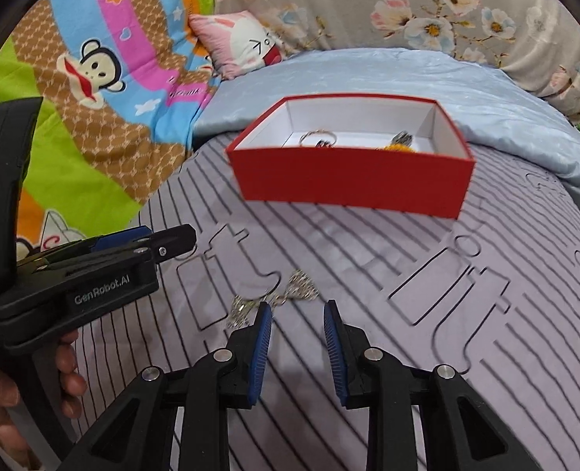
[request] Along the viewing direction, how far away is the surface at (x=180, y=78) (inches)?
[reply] Roughly 21.9 inches from the viewpoint.
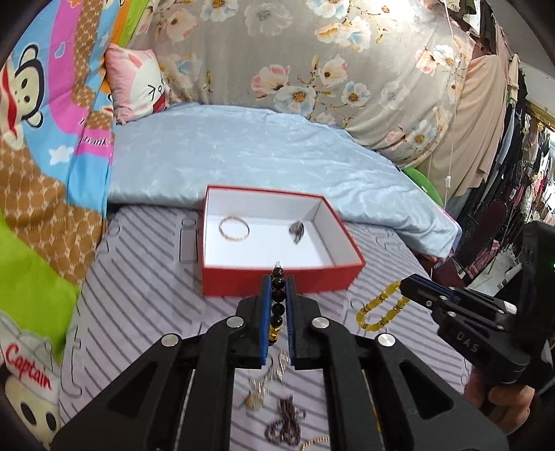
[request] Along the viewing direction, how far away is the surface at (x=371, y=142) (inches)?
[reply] Roughly 45.4 inches from the viewpoint.
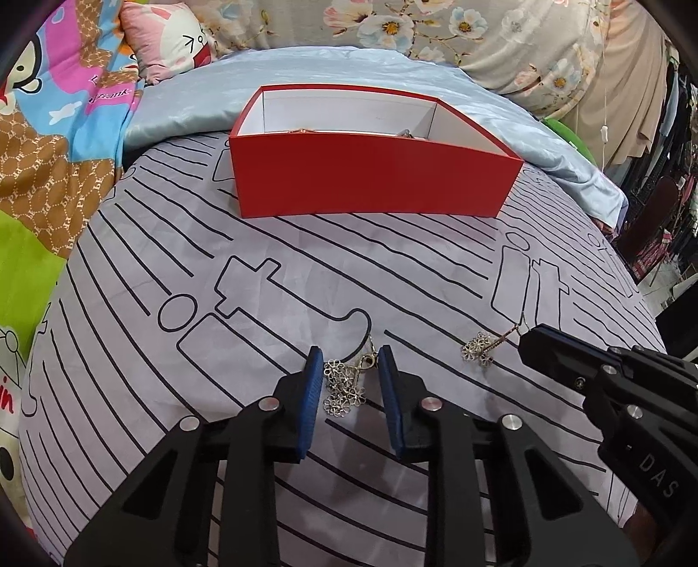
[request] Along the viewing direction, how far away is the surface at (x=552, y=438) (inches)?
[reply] Roughly 4.2 inches from the viewpoint.
